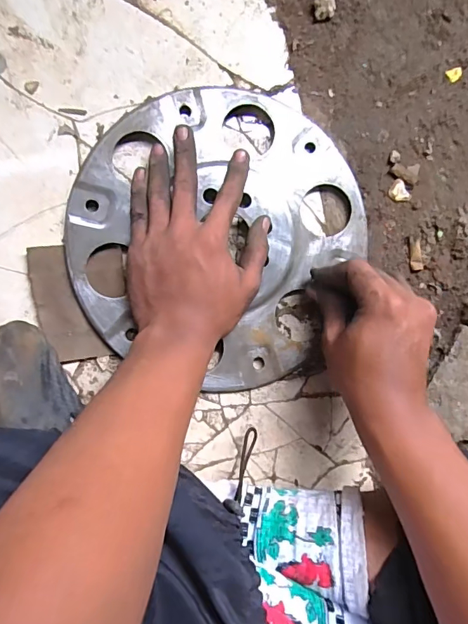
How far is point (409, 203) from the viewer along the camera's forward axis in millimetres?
436

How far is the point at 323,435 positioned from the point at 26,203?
13.35 inches

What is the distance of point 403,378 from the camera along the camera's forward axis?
0.331 m

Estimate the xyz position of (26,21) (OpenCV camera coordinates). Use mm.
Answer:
(-175, -246, 387)

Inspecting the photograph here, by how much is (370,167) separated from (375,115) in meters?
0.051

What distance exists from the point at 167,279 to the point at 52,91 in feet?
0.643

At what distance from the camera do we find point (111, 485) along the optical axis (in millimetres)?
210

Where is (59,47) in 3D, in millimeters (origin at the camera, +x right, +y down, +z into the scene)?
(-149, -227, 392)

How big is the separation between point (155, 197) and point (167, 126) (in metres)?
0.067

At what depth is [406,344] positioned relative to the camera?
0.328 metres

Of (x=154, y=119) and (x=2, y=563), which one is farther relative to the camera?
(x=154, y=119)

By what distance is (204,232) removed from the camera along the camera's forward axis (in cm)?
36.3

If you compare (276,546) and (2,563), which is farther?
(276,546)

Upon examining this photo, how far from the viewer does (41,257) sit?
0.392 metres

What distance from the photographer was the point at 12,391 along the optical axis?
0.297m

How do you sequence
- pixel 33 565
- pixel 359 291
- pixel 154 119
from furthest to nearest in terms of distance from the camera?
pixel 154 119 > pixel 359 291 > pixel 33 565

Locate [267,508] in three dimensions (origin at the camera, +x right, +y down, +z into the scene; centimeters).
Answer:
(2.7, 15.7, 36.4)

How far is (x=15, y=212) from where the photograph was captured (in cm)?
39.0

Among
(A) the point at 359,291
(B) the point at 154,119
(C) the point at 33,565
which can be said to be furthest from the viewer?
(B) the point at 154,119

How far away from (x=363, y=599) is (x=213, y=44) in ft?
1.522

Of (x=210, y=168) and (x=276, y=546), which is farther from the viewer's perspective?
(x=210, y=168)

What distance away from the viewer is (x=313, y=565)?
0.336m

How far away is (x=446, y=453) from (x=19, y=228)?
37.4 cm
